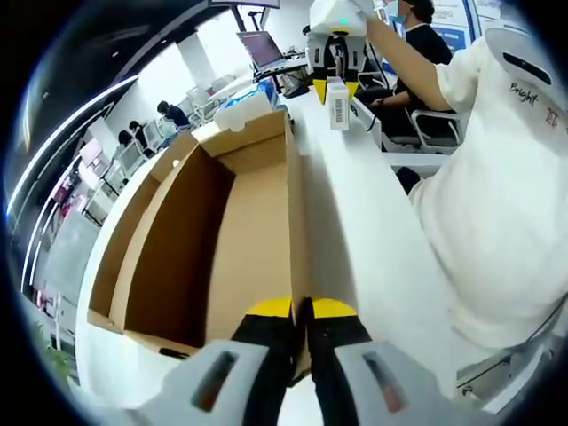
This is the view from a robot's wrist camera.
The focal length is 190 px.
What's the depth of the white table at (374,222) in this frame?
19.4 centimetres
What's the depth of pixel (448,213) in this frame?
18.0 centimetres
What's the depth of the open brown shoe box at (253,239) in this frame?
22.4 centimetres
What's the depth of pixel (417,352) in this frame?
10.1 centimetres
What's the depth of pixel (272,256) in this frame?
20.3 centimetres
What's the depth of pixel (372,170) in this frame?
24.3 centimetres
